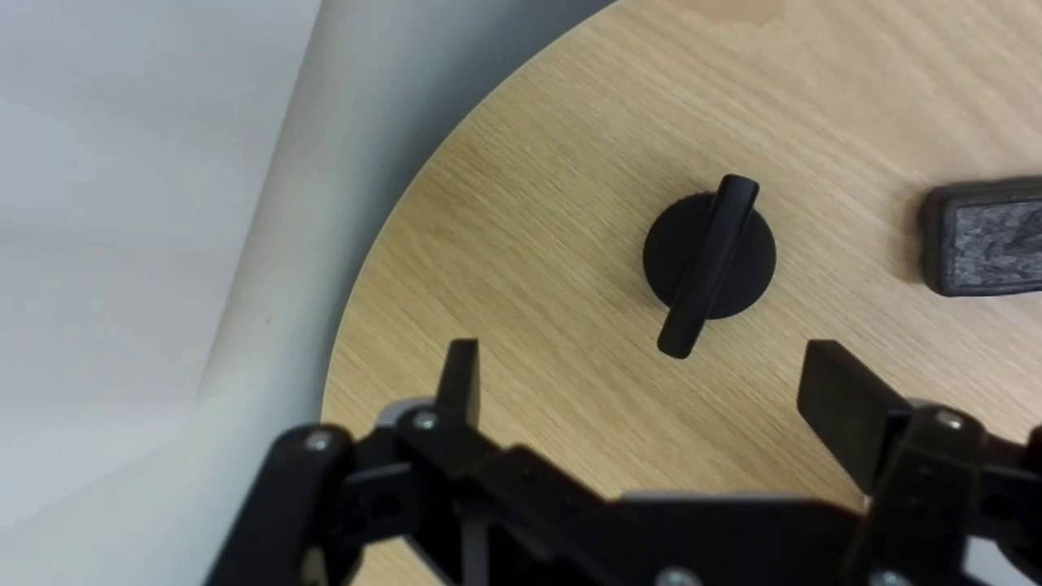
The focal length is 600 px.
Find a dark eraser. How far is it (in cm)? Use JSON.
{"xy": [978, 216], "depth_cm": 27.0}
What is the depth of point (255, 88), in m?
0.245
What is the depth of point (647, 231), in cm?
33.9
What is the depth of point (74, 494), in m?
0.297
